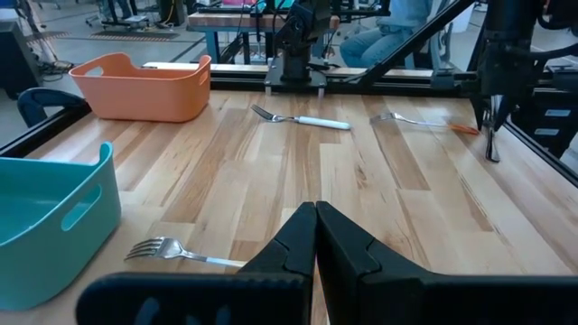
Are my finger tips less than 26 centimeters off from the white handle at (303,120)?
No

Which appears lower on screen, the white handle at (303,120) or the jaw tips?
The jaw tips

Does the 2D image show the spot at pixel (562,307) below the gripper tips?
Yes

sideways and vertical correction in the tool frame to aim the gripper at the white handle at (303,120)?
Right: 1.0 centimeters; down: 4.1 centimeters

